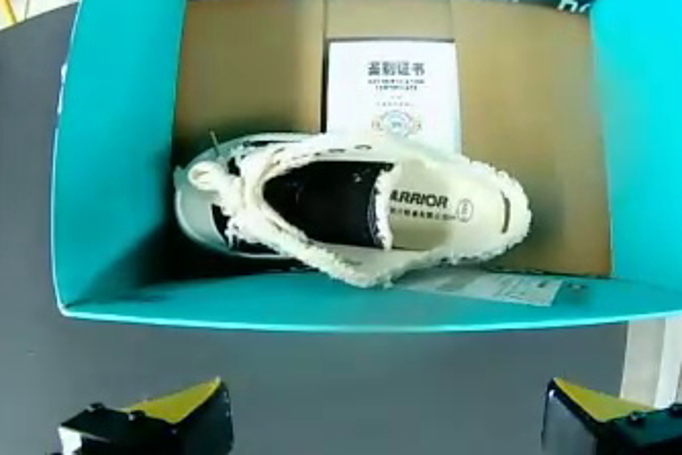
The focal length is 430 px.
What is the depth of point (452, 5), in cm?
34.1
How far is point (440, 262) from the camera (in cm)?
28.3
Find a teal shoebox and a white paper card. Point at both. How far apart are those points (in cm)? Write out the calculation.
Teal shoebox: pixel (103, 121), depth: about 23.4 cm
White paper card: pixel (395, 90), depth: about 34.7 cm
Difference in the image plane: about 20.2 cm
Depth difference = 34.7 - 23.4 = 11.3 cm
Distance = sqrt(difference in the image plane^2 + depth difference^2) = sqrt(20.2^2 + 11.3^2) = 23.1 cm
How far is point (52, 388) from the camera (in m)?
0.35
